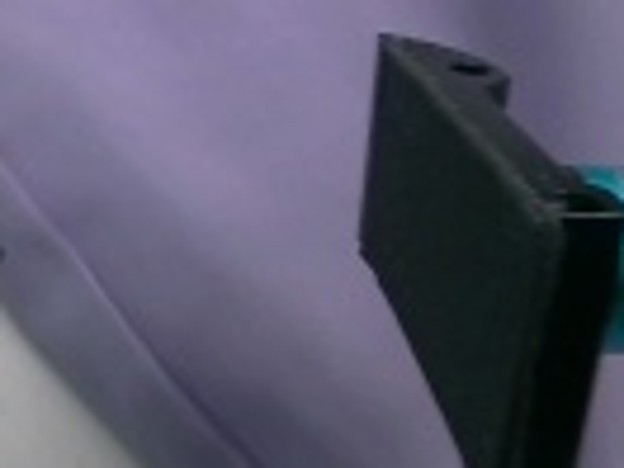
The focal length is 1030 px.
1. quick q: the spot at pixel column 319, row 106 under 8 centimeters from the cam? Return a boolean.
false
2. How far are the spot at pixel column 82, row 465 and the spot at pixel column 451, row 196 from each other?
6.1 centimeters
3. how far away is the spot at pixel column 63, row 328 from the spot at pixel column 262, row 44
6.3 centimeters
